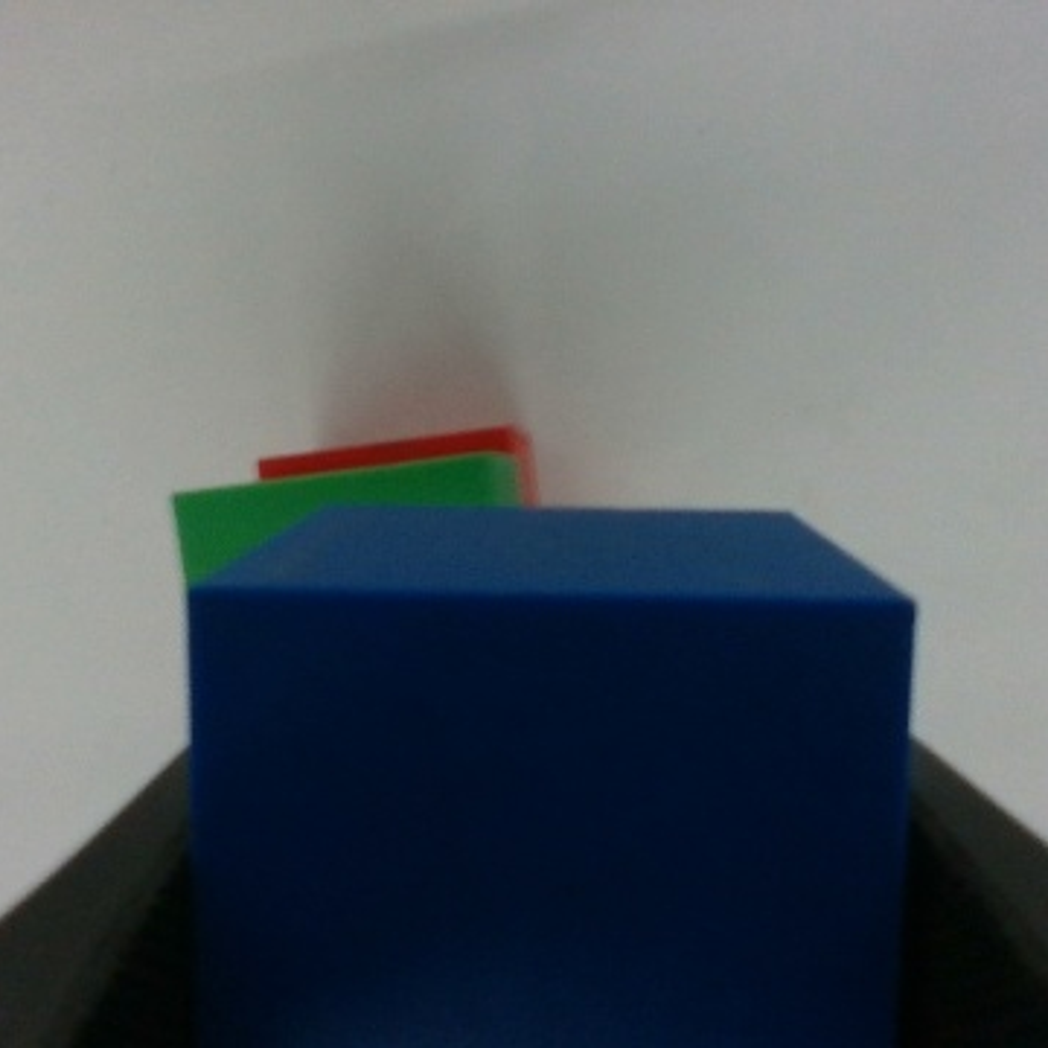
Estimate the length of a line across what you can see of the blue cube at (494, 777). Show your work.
True size ≈ 5.5 cm
Edges: (190, 777), (909, 777)
Size in pixels = 909 − 190 = 719 px
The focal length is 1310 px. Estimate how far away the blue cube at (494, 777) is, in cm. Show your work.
Distance from the camera = focal length × true size / size in pixels = 1310 × 5.5 / 719 = 10.0 cm
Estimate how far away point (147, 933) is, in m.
0.093
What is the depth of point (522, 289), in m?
0.286
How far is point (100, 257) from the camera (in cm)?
29.0
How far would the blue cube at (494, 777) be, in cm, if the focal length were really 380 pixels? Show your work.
Distance from the camera = focal length × true size / size in pixels = 380 × 5.5 / 719 = 2.9 cm
